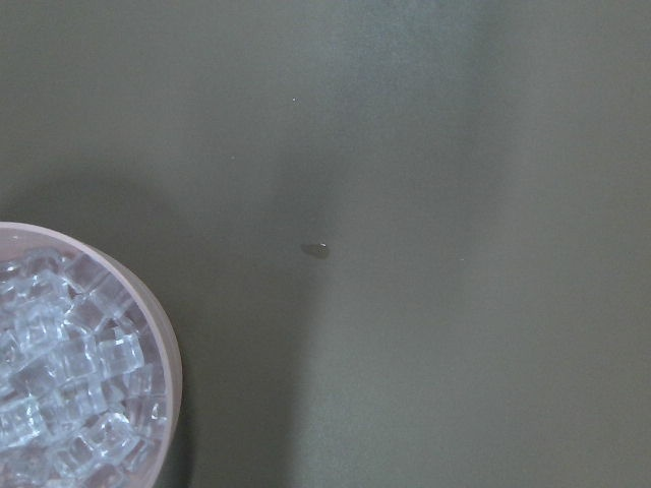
So how far away from us is the ice at (71, 406) in this picture in centimetres? Roughly is fine. Format: JSON
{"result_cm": 30}
the depth at point (219, 300) in centimetres? Roughly is fine. Format: JSON
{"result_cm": 36}
The ice at (71, 406) to point (219, 300), how far in centimetres? Roughly is fine. Format: JSON
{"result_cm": 12}
58 centimetres — is point (317, 193) closer than that to the camera? Format: JSON
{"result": true}
Estimate the true distance between point (279, 443) and point (465, 256). Answer in centimetres. Roughly is fine. Format: JSON
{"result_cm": 20}
